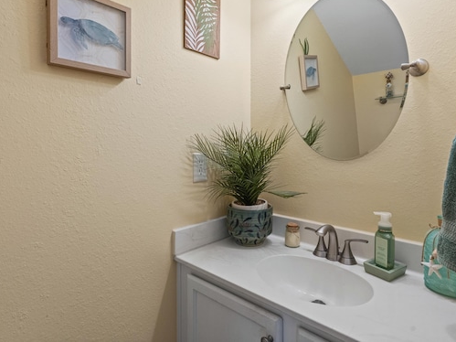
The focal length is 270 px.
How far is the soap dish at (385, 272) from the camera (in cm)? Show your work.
Edge pixels: (363, 267), (406, 270)
True size ≈ 13.1 cm
Size in the image = √((406 - 363)² + (270 - 267)²) = 43 px
Distance from the camera = focal length · true size / size in the image = 270 · 13.1 / 43 = 82.3 cm
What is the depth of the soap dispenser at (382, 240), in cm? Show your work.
Edge pixels: (384, 211), (384, 268)
True size ≈ 17.8 cm
Size in the image = 268 - 211 = 57 px
Distance from the camera = focal length · true size / size in the image = 270 · 17.8 / 57 = 84.3 cm
